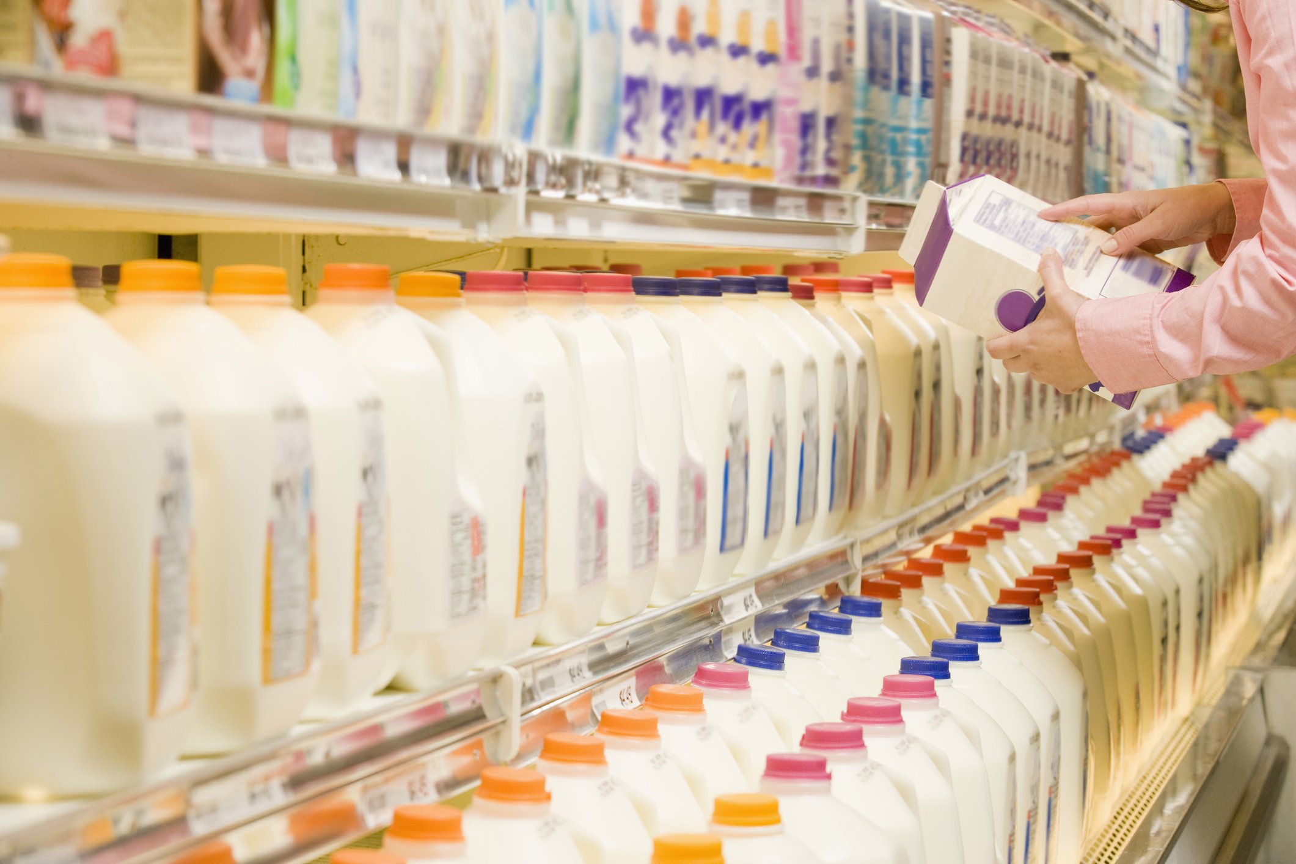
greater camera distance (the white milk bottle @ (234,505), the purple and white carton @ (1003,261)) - the purple and white carton
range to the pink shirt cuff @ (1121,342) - 1.63 m
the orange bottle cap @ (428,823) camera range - 1.18 m
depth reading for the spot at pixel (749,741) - 1.43 m
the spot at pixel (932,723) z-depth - 1.51 m
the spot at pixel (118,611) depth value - 1.07 m
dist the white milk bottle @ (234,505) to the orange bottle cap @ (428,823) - 0.21 m
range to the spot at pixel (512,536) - 1.32 m
